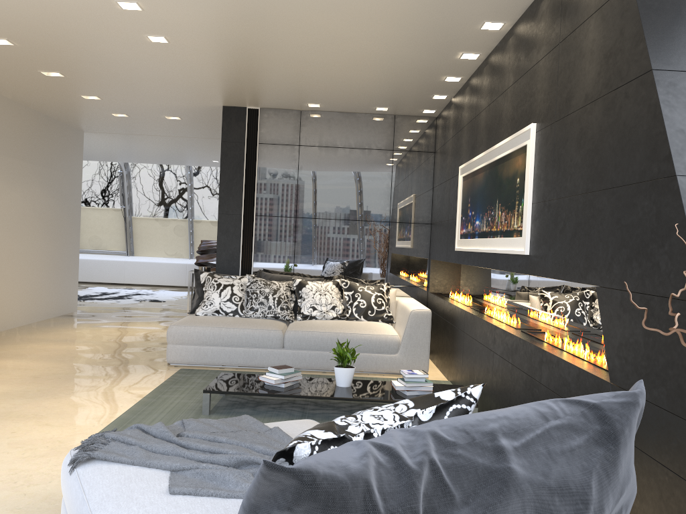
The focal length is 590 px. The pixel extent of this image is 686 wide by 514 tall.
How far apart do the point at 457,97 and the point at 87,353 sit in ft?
15.5

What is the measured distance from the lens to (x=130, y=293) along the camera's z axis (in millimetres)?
12811

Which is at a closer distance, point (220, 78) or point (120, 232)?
point (220, 78)

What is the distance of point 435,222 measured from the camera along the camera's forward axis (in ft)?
22.9

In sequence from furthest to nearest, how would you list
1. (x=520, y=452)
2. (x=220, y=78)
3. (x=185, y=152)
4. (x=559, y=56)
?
(x=185, y=152), (x=220, y=78), (x=559, y=56), (x=520, y=452)

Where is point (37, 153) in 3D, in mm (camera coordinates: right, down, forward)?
(-4176, -1417, 8131)

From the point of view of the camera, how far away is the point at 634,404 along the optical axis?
1.34m

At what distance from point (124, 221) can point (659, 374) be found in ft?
47.1

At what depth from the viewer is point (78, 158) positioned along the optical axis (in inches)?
371

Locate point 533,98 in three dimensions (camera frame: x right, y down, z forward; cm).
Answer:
(118, -98, 369)

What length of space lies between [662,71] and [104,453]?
101 inches

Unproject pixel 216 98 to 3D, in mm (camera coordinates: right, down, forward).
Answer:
(-1456, -1827, 6851)

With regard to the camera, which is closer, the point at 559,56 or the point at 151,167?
the point at 559,56

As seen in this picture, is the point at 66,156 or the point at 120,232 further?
the point at 120,232

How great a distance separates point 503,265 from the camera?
4166 millimetres

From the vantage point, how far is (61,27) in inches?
185

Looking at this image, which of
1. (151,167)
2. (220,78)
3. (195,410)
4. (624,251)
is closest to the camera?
(624,251)

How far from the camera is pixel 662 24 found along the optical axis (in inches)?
94.7

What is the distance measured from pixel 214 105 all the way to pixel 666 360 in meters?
6.17

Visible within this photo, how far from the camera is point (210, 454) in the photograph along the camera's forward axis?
7.29 ft

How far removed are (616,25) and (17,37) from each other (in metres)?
4.69

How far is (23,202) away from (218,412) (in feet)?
16.8

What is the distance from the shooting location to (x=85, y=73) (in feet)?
19.8
